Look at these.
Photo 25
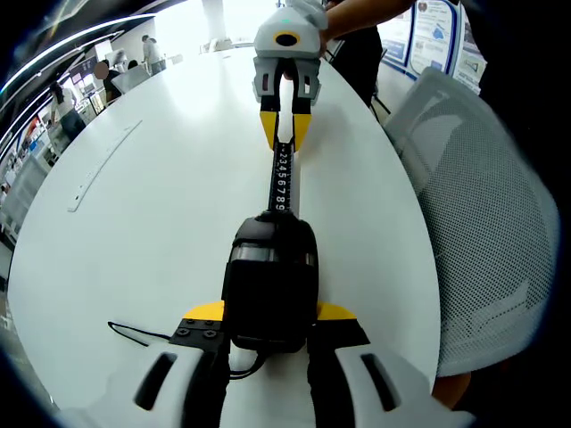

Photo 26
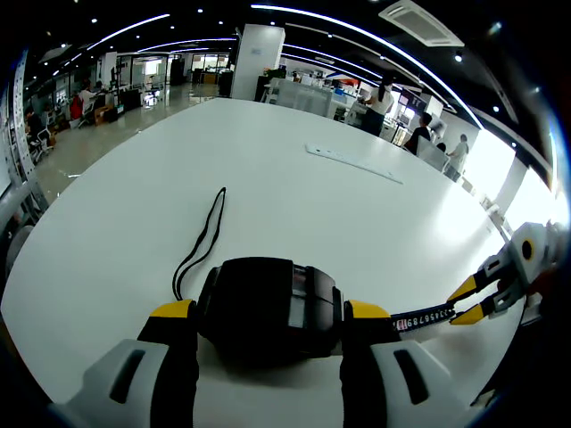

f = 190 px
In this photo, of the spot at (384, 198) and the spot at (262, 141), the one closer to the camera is the spot at (384, 198).
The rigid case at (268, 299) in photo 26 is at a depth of 7 centimeters.
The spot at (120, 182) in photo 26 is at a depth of 22 centimeters.
